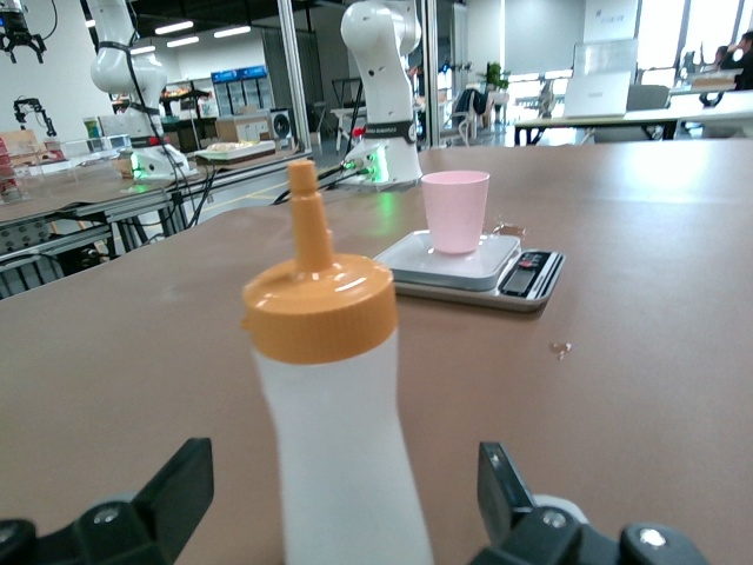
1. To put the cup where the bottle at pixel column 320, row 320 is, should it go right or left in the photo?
left
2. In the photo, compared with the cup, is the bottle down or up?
down
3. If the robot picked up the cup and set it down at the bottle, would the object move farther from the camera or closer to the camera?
closer
